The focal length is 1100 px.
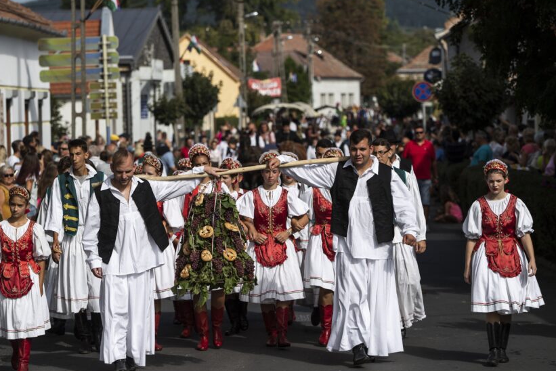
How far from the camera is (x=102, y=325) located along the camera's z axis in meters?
9.25

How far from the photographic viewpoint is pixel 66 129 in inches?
1683

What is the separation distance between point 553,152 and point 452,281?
4.71 m

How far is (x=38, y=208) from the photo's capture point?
13.8m

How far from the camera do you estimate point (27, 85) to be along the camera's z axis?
30.1 meters

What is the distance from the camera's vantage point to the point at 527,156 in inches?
820

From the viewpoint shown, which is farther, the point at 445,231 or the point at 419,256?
the point at 445,231

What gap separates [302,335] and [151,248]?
8.28 ft

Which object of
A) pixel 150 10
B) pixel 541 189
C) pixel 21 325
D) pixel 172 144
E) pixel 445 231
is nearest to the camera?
pixel 21 325

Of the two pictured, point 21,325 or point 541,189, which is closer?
point 21,325

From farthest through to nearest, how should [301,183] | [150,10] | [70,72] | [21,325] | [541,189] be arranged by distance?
1. [150,10]
2. [70,72]
3. [541,189]
4. [301,183]
5. [21,325]

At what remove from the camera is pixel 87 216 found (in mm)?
9181

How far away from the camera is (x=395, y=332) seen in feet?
30.3

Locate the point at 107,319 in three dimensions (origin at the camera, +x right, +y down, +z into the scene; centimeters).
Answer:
(-140, 110, 898)

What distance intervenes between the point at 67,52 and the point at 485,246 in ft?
71.1

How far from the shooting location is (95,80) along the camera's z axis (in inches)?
1369

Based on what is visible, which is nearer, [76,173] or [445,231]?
[76,173]

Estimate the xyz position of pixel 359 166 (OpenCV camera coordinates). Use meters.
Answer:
(0.70, -0.17, 9.44)

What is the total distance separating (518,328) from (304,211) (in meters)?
2.57

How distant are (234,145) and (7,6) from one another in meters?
7.79

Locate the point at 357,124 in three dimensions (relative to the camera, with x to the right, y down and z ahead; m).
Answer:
(4.46, -3.39, 61.40)

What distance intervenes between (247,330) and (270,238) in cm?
148

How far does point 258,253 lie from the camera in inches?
412
